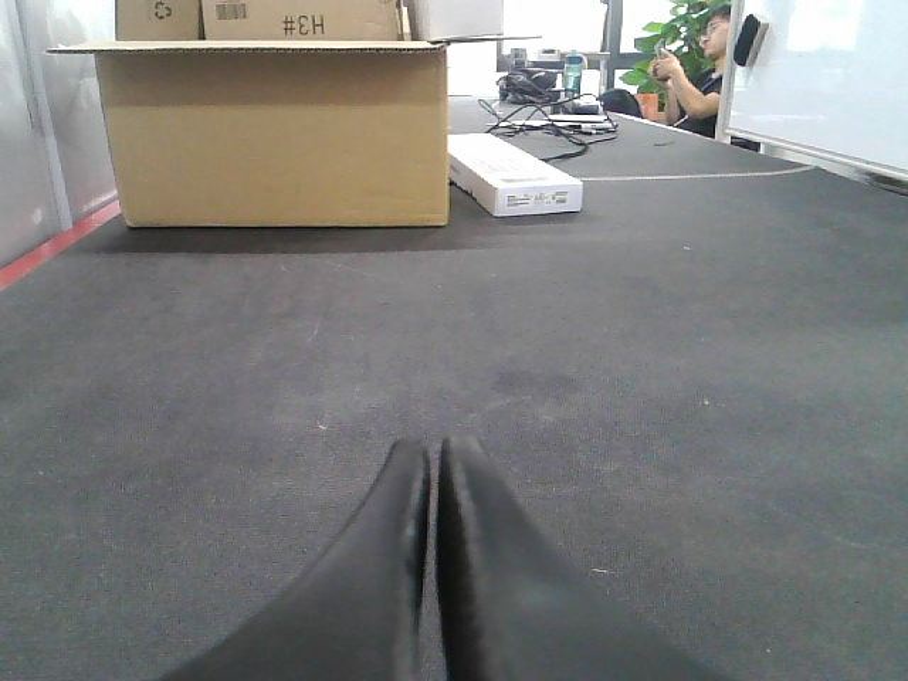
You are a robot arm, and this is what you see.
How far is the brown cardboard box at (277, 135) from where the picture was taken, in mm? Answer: around 924 mm
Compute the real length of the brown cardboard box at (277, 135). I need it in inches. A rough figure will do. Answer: around 17 in
